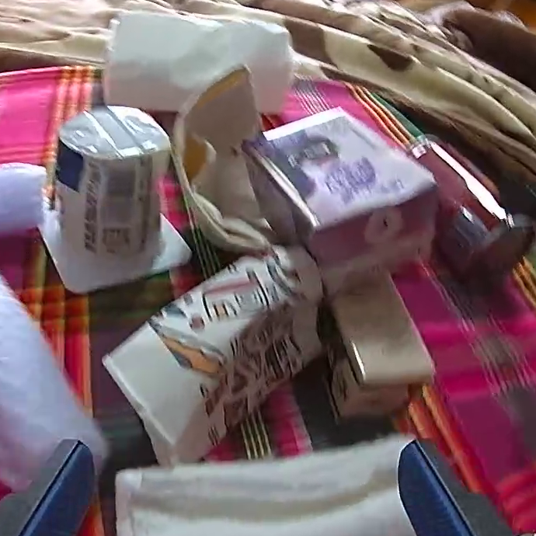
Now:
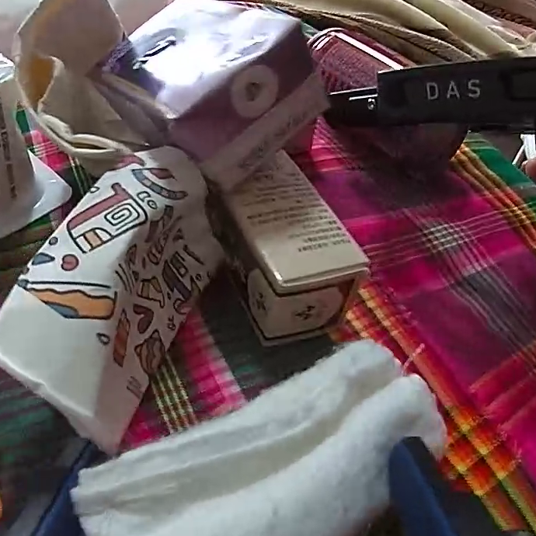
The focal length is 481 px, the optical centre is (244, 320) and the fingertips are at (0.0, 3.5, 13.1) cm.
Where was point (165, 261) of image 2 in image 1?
[271, 343]
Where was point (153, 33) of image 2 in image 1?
[298, 134]
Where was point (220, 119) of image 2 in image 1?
[350, 237]
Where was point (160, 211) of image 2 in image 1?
[279, 304]
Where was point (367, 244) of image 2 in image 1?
[434, 349]
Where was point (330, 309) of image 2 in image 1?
[396, 401]
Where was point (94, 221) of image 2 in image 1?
[225, 295]
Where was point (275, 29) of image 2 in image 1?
[417, 177]
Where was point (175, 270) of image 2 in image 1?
[277, 352]
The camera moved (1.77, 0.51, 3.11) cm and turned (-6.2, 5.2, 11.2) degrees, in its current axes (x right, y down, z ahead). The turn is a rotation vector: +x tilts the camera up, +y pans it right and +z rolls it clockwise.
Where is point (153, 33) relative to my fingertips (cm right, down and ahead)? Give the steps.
Match in image 1: (298, 134)
Lens distortion: too large to triangulate
Depth ≈ 14.8 cm
Right of the camera ≈ -3.3 cm
Down from the camera ≈ -10.3 cm
From the fingertips = (right, down, depth) − fingertips = (-3.3, -10.3, 14.8) − (0.0, 3.5, 13.1) = (-3.3, -13.8, 1.7) cm
Between the fingers? no
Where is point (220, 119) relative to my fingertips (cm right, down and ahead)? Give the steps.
Match in image 1: (350, 237)
Lens distortion: large, but it has little effect on this depth
Corrected for the turn = (350, 237) rotated by (6.2, -5.2, -11.2) degrees = (284, 169)
Shift in x = 284 − 220 = 64 px
Pixels from centre = 284 − 244 = 40 px
Depth = (focal length × move right − pixels from centre × move ahead) ÷ shift = (481 × 1.77 − 40 × 3.11) ÷ 64 = (851.37 − 124.4) ÷ 64 = 726.97 ÷ 64 = 11.4 cm
Right of the camera ≈ -0.6 cm
Down from the camera ≈ -5.1 cm
From the fingertips = (right, down, depth) − fingertips = (-0.6, -5.1, 11.4) − (0.0, 3.5, 13.1) = (-0.6, -8.6, -1.7) cm
Between the fingers? no
